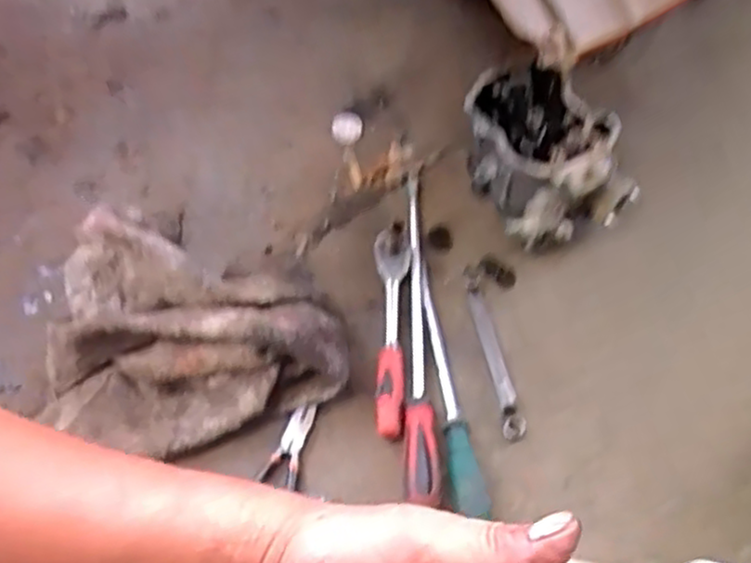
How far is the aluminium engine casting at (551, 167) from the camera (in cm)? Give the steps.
Endpoints: (520, 65), (567, 244)
Real size ≈ 20.9 cm
Size in the image = √((567 − 520)² + (244 − 65)²) = 185 px
Focal length ≈ 740 px
Depth = focal length × real size / size in the image = 740 × 20.9 / 185 = 83.6 cm
